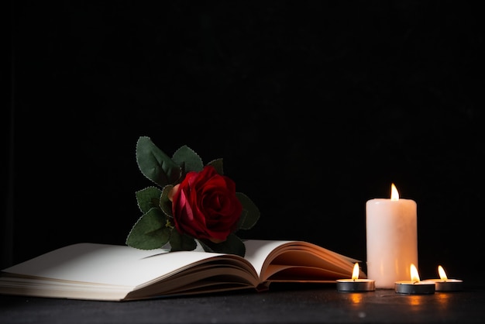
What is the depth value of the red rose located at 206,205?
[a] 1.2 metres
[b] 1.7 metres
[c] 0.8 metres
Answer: a
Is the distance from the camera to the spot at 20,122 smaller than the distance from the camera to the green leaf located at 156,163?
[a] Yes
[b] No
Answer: b
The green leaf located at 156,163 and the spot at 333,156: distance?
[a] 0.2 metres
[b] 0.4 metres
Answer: b
